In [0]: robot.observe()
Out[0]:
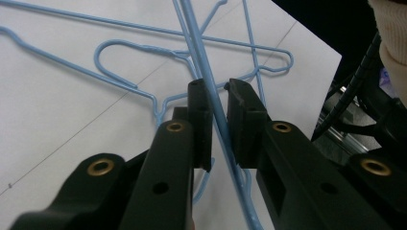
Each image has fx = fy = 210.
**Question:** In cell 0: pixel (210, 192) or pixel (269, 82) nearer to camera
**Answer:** pixel (210, 192)

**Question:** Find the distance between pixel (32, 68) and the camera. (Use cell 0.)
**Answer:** 185 mm

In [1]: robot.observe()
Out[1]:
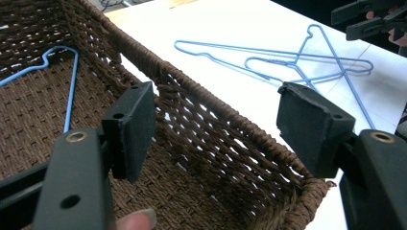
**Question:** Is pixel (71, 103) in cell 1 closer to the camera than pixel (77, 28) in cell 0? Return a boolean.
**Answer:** false

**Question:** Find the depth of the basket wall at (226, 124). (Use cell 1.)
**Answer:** 153 mm

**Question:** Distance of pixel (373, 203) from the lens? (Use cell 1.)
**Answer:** 56 mm

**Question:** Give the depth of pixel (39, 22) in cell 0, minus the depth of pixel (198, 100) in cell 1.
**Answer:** 40 mm

